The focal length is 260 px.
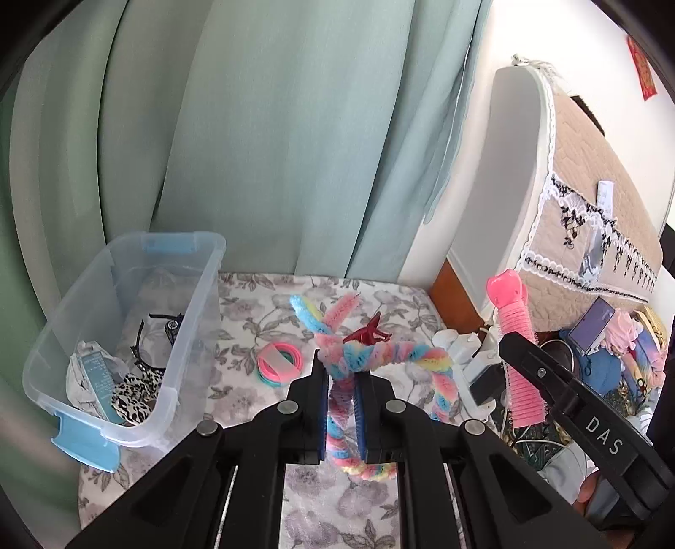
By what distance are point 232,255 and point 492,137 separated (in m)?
0.560

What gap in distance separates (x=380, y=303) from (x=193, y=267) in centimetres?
37.0

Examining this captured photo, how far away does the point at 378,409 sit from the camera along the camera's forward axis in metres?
0.078

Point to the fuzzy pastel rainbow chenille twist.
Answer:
(379,352)

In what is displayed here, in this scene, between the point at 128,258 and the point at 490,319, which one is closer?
the point at 128,258

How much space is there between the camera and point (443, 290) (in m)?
0.538

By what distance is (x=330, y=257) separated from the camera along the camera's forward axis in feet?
1.677

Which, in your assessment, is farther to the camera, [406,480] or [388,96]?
[388,96]

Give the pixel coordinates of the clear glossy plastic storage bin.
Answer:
(198, 304)

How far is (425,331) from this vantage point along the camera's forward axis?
49.1cm

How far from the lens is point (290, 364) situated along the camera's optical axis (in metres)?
0.360

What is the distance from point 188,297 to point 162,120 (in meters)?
0.334

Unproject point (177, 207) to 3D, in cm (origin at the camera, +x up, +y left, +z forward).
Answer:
(14.2, 27.2, 37.0)

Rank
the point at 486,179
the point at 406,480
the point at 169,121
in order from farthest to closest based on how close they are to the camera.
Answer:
the point at 486,179 → the point at 169,121 → the point at 406,480

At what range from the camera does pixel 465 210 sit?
465mm

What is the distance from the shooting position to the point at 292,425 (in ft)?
0.237

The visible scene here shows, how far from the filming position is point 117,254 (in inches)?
11.69

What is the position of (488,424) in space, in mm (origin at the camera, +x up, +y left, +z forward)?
(-224, -256, 334)

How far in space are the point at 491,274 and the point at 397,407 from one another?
0.408 m
